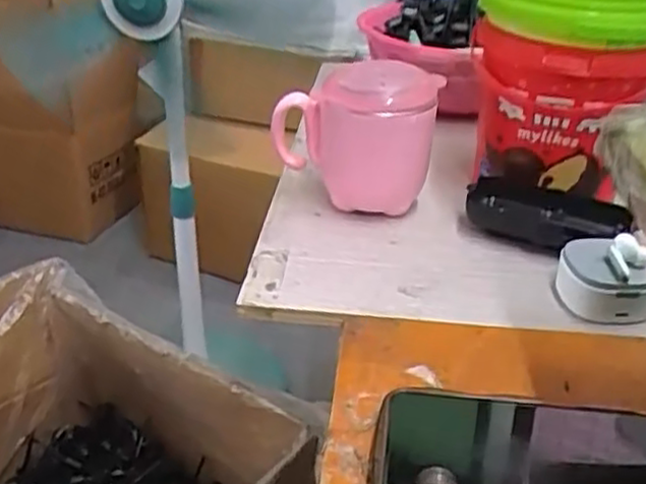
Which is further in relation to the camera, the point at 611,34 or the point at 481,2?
the point at 481,2

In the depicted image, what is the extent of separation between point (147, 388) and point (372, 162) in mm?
538

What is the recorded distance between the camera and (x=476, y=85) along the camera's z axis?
2.097 ft

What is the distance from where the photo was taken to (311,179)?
1.808ft

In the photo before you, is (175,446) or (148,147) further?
(148,147)

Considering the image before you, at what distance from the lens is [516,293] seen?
439 millimetres

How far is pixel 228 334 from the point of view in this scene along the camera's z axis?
162.2 cm

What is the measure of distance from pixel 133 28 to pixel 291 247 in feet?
2.025

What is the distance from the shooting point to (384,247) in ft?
1.599

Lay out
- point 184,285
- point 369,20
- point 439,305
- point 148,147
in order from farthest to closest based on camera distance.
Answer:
point 148,147, point 184,285, point 369,20, point 439,305

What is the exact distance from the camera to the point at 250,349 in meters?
1.600

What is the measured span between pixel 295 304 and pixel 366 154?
0.423 feet

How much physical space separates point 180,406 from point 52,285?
23.2 cm

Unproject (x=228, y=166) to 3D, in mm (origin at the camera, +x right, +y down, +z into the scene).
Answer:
(-216, -173, 1681)

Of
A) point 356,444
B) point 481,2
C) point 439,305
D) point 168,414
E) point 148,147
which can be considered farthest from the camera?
point 148,147

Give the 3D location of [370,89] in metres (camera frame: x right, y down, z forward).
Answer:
(0.032, -0.101, 0.485)

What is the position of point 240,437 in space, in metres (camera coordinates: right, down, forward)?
(-0.089, 0.211, 0.794)

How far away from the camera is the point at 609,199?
49.9cm

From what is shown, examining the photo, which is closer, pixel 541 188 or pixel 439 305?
pixel 439 305

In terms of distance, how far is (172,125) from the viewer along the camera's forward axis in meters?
1.186

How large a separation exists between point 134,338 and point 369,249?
1.454ft

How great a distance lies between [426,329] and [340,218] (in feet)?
0.453

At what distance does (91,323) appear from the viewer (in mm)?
902
